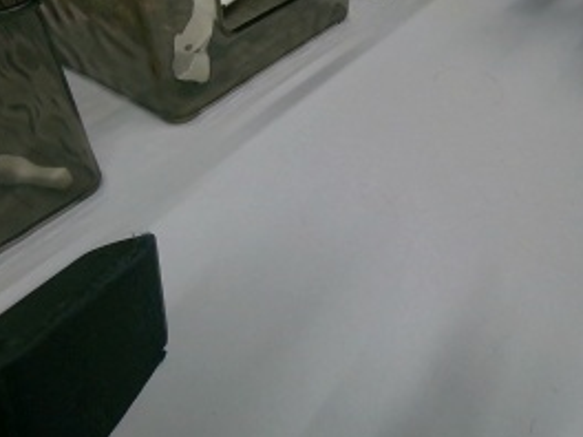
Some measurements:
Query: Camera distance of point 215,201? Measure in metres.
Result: Roughly 0.204 metres from the viewpoint.
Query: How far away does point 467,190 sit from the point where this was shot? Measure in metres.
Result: 0.206 metres, roughly.
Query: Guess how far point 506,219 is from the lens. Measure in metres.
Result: That's 0.194 metres.
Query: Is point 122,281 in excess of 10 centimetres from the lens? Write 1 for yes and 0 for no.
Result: 0
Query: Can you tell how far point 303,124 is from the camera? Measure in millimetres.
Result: About 237 millimetres from the camera.
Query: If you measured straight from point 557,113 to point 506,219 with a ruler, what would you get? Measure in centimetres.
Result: Somewhere around 9.2 centimetres.
